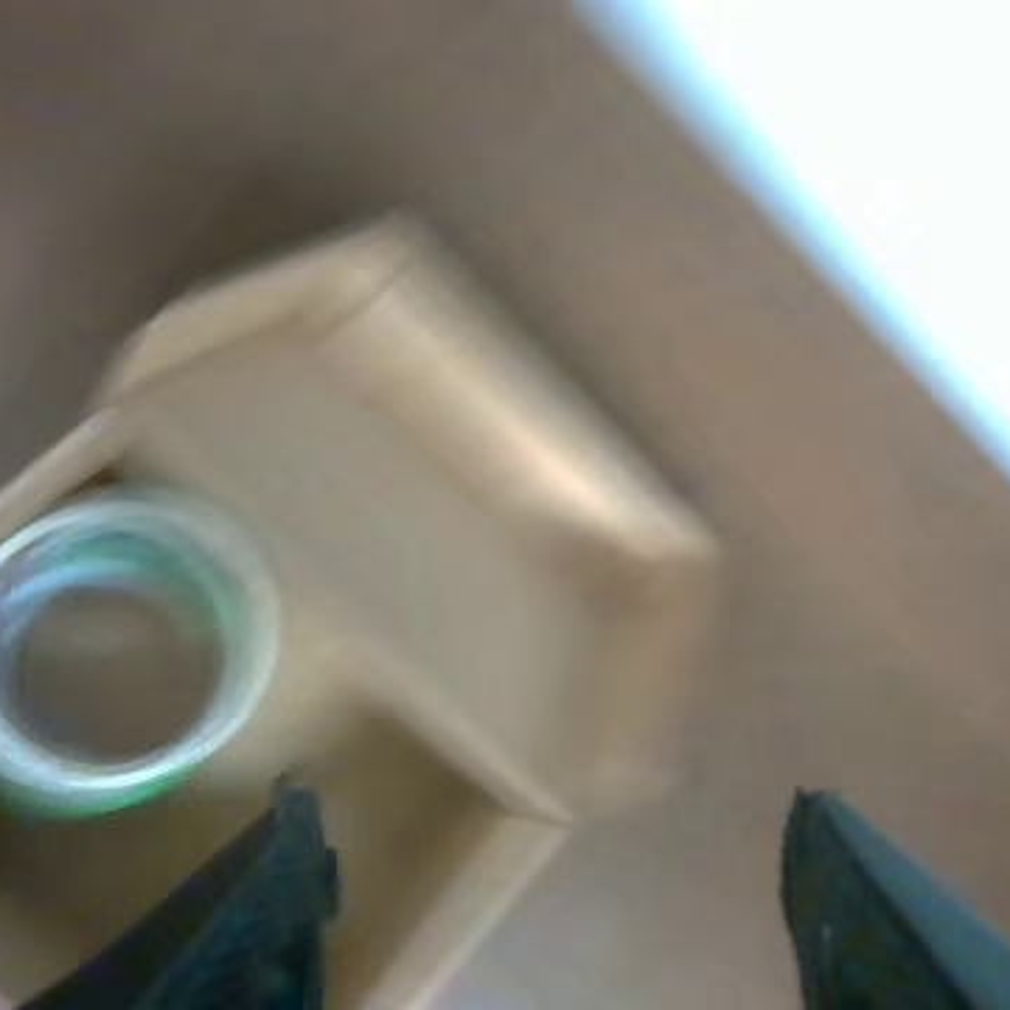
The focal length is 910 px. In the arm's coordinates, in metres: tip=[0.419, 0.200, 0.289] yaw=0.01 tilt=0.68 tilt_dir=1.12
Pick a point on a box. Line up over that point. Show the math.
Box: pixel (332, 394)
Spot straight below the gripper: (321, 699)
Offset right in the image ≈ -0.003 m
Offset up in the image ≈ 0.122 m
Image right, in the arm's axes = (cos(yaw), sin(yaw)) = (cos(0.01), sin(0.01)) = (1.000, 0.010)
Image up, in the arm's axes = (-sin(yaw), cos(yaw)) = (-0.010, 1.000)
Move = offset right × image right + offset up × image up = -0.003 × (1.000, 0.010) + 0.122 × (-0.010, 1.000) = (-0.004, 0.122) m
Target = tip + move = (0.419, 0.200) + (-0.004, 0.122) = (0.415, 0.322) m
Length of the move = √((-0.004)² + 0.122²) = 0.122 m
Lined up to begin with (within 0.02 m)? 0.122 ≥ 0.02, so no
